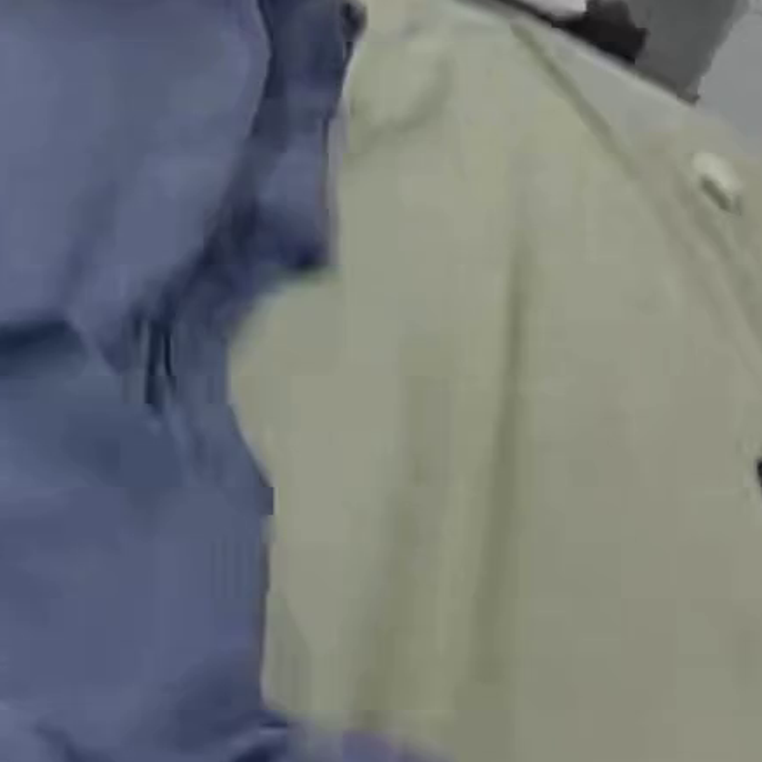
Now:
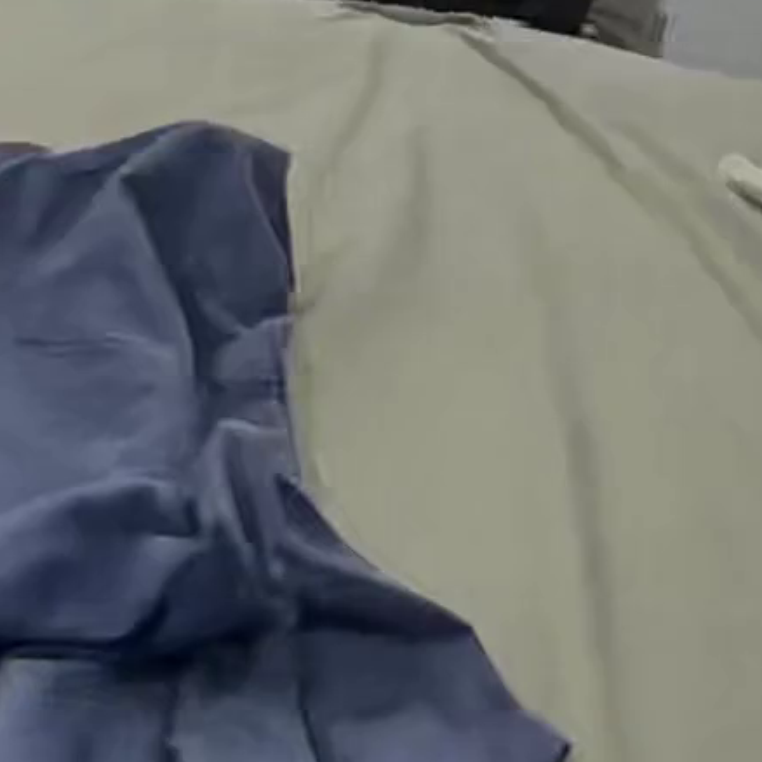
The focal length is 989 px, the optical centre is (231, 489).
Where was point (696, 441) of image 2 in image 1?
[615, 291]
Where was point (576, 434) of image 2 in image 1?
[523, 252]
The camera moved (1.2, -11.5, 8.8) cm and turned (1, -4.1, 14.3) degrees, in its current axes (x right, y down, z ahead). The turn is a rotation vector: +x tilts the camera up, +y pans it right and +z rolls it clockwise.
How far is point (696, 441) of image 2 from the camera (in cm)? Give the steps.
Match in image 1: (615, 291)
Lens distortion: too large to triangulate
Estimated depth ≈ 34.7 cm
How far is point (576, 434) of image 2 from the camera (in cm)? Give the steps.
Match in image 1: (523, 252)
Lens distortion: too large to triangulate
Estimated depth ≈ 34.0 cm
